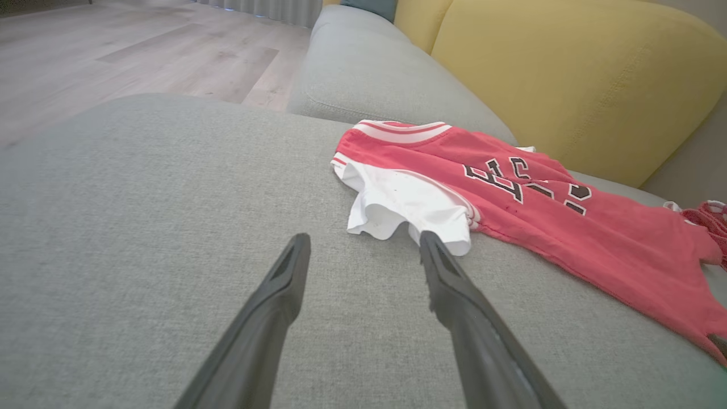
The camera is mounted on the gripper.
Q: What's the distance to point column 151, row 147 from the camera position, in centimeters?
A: approximately 25.8 centimeters
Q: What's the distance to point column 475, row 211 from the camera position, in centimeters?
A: approximately 25.0 centimeters
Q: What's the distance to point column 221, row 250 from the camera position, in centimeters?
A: approximately 18.7 centimeters
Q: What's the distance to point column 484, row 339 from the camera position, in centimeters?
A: approximately 6.4 centimeters
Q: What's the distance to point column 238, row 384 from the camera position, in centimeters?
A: approximately 5.5 centimeters
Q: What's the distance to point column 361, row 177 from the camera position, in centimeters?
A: approximately 24.0 centimeters
